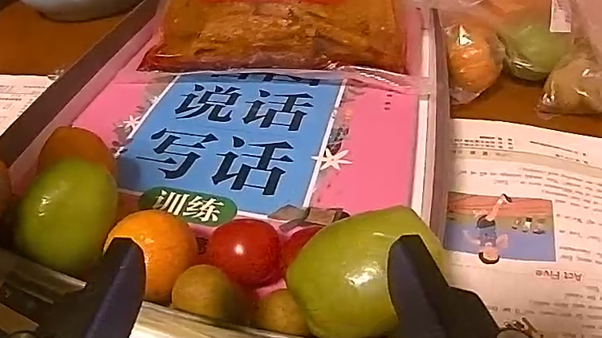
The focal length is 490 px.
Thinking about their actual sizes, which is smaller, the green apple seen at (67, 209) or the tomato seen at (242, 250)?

The tomato

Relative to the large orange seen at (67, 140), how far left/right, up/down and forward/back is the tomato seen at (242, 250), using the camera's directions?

8.6 cm to the right; 3.9 cm down; 3.9 cm back

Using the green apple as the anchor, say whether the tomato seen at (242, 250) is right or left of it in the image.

Right

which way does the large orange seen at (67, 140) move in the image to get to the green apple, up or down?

Down

